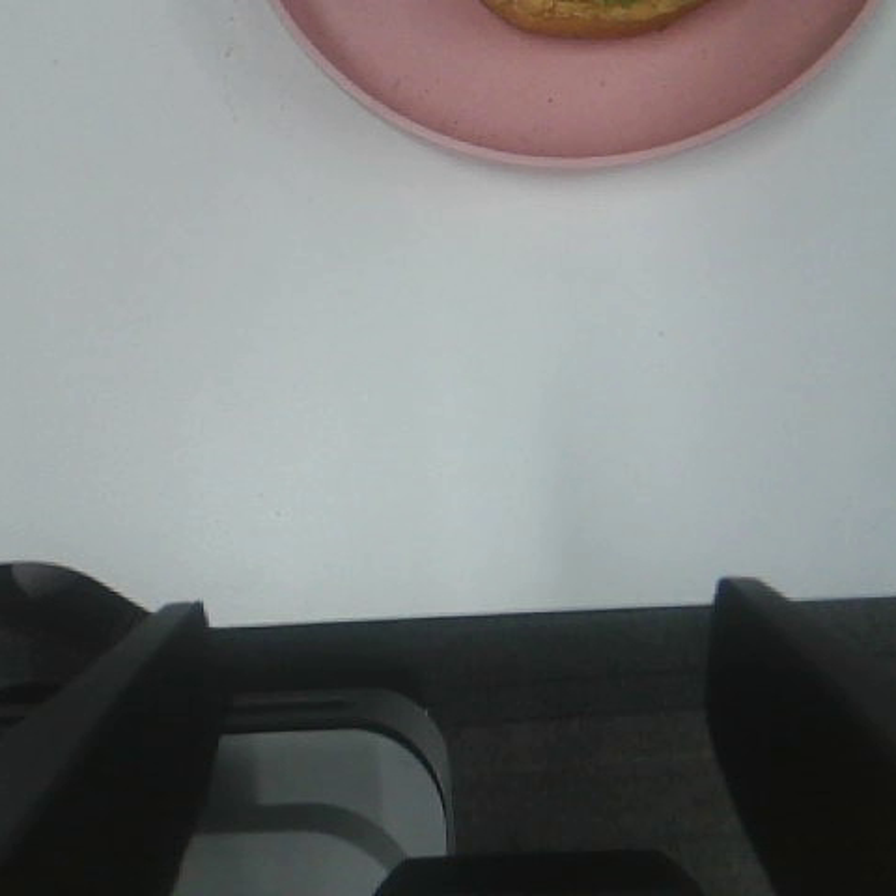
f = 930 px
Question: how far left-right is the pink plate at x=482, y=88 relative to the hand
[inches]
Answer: right 0.6

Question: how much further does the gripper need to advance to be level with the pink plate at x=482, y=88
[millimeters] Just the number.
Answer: 212

